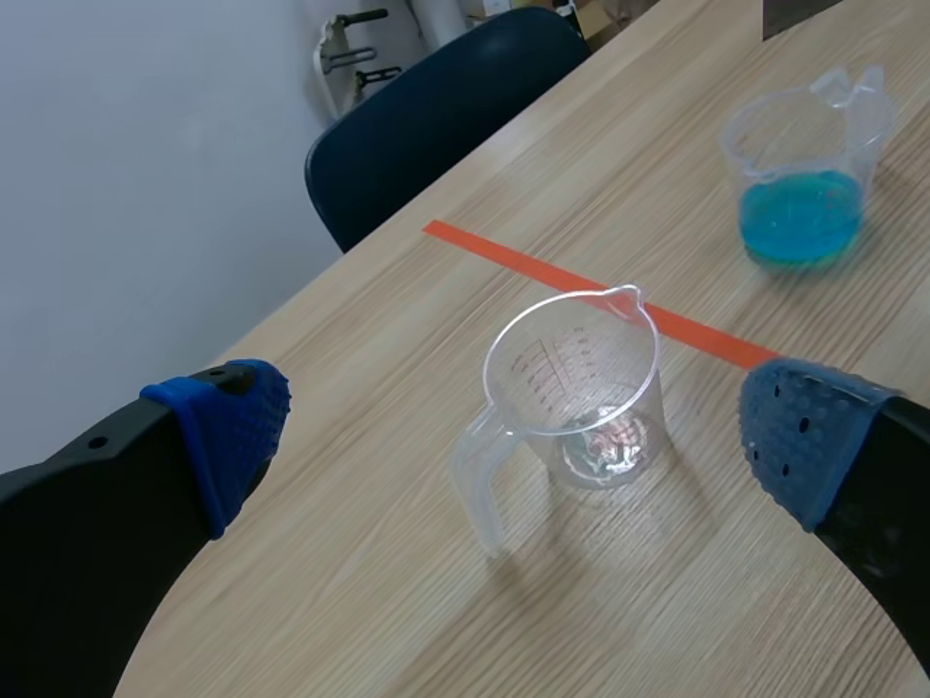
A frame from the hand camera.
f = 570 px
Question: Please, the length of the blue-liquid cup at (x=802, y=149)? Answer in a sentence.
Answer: It's about 116 millimetres long.

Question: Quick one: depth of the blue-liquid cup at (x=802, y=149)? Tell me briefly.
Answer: Looks like 400 millimetres.

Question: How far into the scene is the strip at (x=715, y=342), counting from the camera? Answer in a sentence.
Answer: It's 370 millimetres away.

